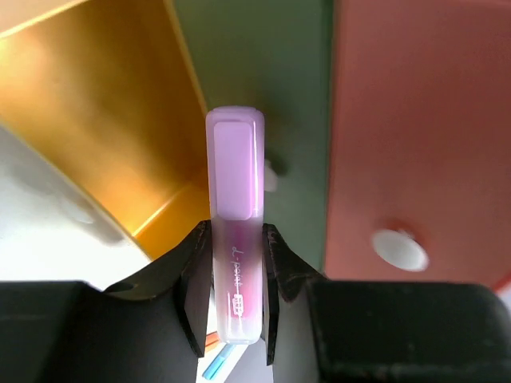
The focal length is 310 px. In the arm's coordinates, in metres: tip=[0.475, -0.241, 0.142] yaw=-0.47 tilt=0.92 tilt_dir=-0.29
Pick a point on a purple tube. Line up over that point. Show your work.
Purple tube: at (233, 200)
Going straight down, the gripper lands at: (94, 142)
Error right in the picture ~ -0.003 m
Error up in the picture ~ 0.021 m (measured parallel to the ground, though from here the point appears below the landing spot)
Picture right, in the arm's axes = (cos(yaw), sin(yaw)) = (cos(-0.47), sin(-0.47)) = (0.892, -0.453)
Picture up, in the arm's axes = (-sin(yaw), cos(yaw)) = (0.453, 0.892)
Move = error right * picture right + error up * picture up = -0.003 * (0.892, -0.453) + 0.021 * (0.453, 0.892) = (0.007, 0.020) m
New position = tip + move = (0.475, -0.241) + (0.007, 0.020) = (0.482, -0.221) m
Distance to move = sqrt(0.007**2 + 0.020**2) = 0.021 m
Already lined up (within 0.02 m)? 0.021 >= 0.02, so no
